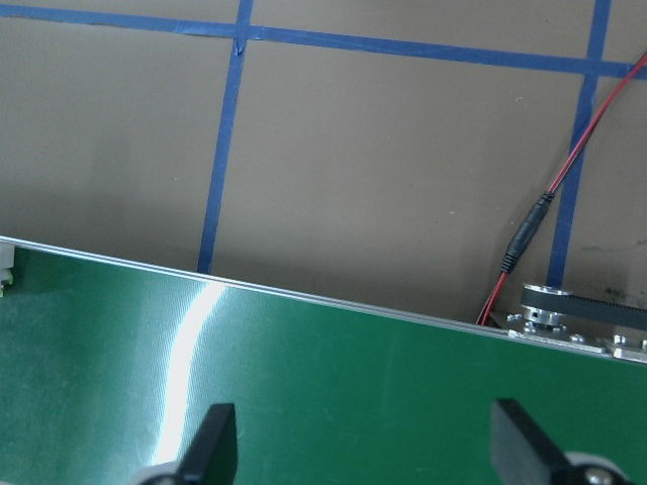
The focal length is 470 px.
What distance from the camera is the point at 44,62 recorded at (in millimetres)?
365

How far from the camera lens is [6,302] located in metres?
0.295

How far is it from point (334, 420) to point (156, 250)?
0.611ft

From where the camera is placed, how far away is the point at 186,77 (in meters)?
0.349

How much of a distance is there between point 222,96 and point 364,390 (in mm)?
230

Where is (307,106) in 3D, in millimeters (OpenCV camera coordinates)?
(-14, -98, 336)

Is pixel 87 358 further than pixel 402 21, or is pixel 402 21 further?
pixel 402 21

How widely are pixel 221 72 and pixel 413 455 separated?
0.943 feet

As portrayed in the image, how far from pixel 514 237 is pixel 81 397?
0.967ft

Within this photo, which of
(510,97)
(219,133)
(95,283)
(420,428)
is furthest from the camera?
(219,133)

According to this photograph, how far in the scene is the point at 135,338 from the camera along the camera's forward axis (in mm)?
283

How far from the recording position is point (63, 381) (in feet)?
0.951

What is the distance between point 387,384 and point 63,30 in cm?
35.7

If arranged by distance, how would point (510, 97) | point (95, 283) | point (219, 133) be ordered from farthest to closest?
point (219, 133) > point (510, 97) > point (95, 283)

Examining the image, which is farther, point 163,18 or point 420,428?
point 163,18

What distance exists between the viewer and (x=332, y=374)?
0.265 meters

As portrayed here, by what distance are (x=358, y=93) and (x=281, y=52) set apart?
6.5cm

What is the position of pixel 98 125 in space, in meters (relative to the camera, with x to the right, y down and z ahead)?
(-0.176, -0.089, 0.359)

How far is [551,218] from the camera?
1.029ft

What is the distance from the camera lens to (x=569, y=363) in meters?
0.245

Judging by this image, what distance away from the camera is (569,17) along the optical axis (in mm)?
312

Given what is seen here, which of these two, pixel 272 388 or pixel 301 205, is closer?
pixel 272 388

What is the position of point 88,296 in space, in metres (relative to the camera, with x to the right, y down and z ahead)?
(-0.147, 0.034, 0.288)
